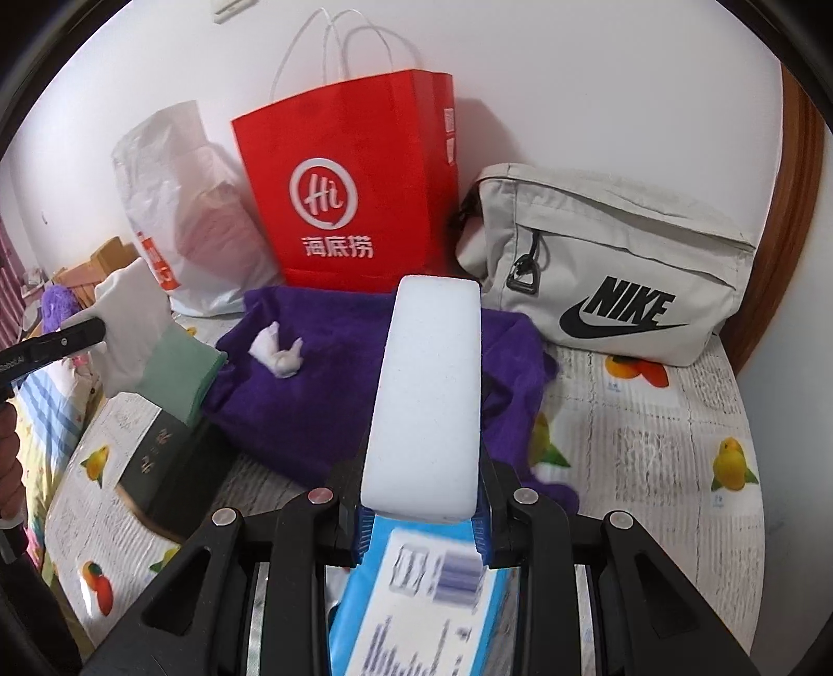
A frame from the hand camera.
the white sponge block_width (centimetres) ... 2.9
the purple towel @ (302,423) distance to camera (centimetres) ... 28.6
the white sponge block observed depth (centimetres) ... 8.1
